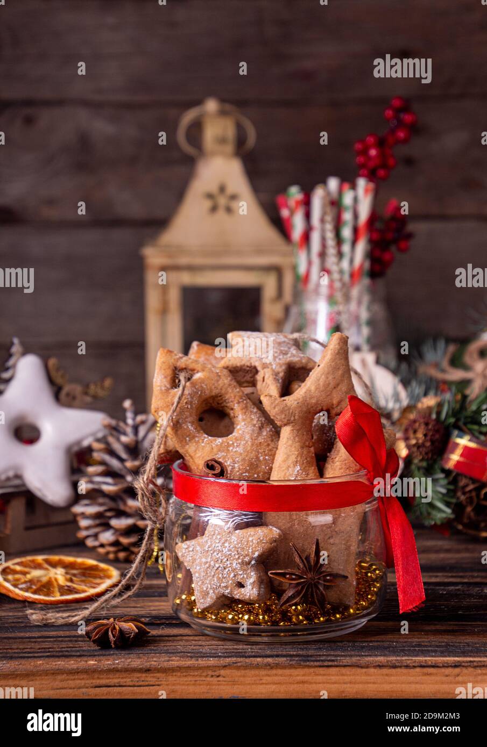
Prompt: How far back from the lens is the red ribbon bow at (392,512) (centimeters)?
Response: Somewhere near 55.6 cm.

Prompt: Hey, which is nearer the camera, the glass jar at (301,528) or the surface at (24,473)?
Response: Should be the glass jar at (301,528).

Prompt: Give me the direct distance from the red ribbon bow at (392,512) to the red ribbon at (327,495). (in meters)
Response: The distance is about 0.045 m.

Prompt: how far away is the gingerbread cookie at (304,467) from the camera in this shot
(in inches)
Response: 21.2 in from the camera.

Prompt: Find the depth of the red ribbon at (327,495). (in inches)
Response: The depth is 20.8 in.

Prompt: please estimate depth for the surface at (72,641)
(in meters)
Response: Looks like 0.547 m.

